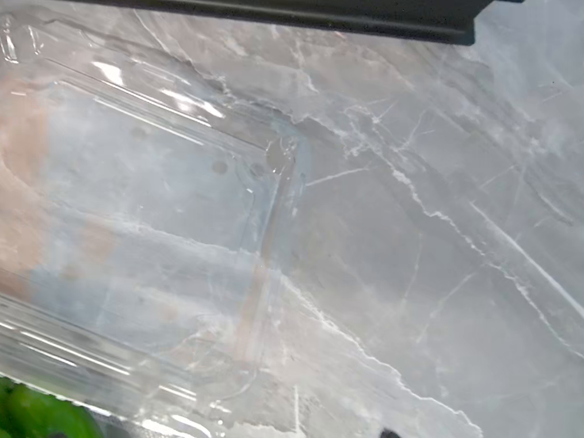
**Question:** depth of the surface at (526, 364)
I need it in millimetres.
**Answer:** 239 mm

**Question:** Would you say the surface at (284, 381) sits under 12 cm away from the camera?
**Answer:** No

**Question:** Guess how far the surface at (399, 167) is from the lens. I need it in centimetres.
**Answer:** 23.9 cm

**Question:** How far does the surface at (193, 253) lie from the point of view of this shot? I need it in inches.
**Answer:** 7.8 in

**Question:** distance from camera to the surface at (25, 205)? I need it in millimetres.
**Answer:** 178 mm

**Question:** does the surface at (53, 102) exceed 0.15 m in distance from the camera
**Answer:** Yes

